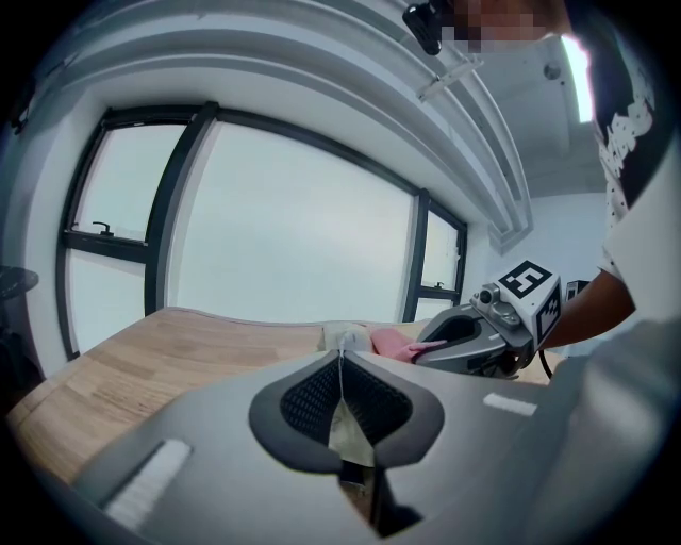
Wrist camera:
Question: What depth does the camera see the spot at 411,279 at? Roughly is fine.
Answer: about 123 centimeters

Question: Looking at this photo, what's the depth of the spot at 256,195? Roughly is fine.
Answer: about 77 centimeters

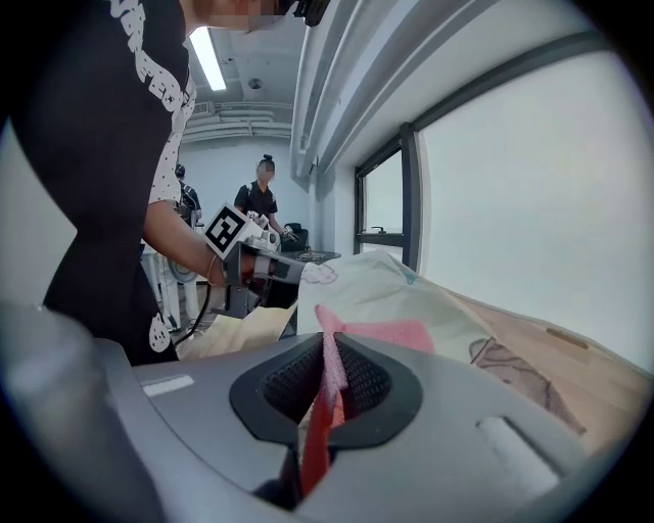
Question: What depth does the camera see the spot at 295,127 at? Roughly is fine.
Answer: about 120 centimeters

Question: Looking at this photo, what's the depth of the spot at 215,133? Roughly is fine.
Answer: about 186 centimeters

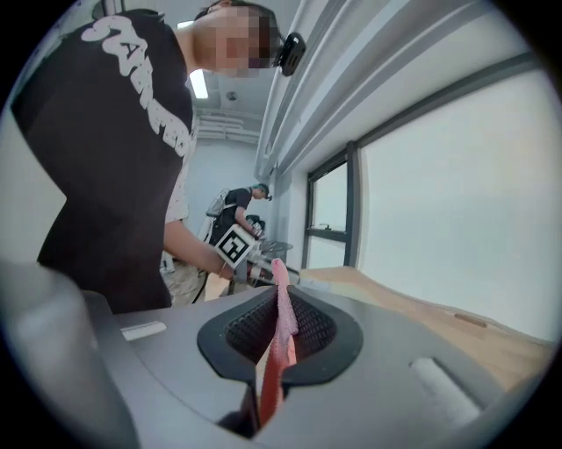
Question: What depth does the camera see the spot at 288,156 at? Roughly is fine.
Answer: about 190 centimeters

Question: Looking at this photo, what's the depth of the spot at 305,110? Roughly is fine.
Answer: about 95 centimeters

